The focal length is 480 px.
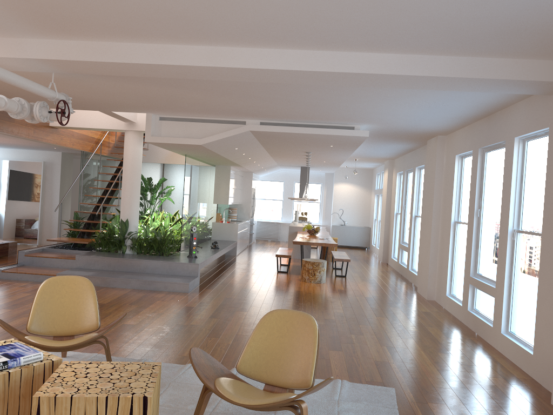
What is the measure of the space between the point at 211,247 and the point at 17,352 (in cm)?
754

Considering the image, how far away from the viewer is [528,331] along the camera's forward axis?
4755mm

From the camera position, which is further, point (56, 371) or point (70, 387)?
point (56, 371)

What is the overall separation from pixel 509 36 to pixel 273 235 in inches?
554

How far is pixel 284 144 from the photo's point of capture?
8.88 metres

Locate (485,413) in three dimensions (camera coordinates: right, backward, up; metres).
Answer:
(1.58, -3.61, -1.55)

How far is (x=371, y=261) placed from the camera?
12.8 meters

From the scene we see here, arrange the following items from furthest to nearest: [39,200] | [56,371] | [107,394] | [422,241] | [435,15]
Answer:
[39,200] > [422,241] > [435,15] > [56,371] > [107,394]

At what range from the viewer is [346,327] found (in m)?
5.84

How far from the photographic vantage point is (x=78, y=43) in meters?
4.22

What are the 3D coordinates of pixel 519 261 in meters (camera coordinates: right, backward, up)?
(2.56, -5.05, -0.57)

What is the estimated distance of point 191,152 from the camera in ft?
28.6

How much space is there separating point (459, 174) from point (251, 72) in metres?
4.25

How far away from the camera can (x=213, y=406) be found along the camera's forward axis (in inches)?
134

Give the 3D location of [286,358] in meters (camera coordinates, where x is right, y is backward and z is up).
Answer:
(0.07, -3.22, -1.01)

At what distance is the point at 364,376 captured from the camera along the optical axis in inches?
166

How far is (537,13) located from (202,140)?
5.11 meters

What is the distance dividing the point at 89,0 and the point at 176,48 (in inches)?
38.2

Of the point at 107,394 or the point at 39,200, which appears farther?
the point at 39,200

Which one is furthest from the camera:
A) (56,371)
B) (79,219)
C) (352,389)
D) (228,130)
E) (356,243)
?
(356,243)

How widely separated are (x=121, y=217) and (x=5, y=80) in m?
4.77

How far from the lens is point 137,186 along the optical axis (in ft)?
28.4

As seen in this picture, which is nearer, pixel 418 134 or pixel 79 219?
pixel 418 134
